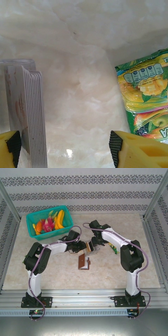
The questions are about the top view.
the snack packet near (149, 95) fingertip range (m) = 0.113
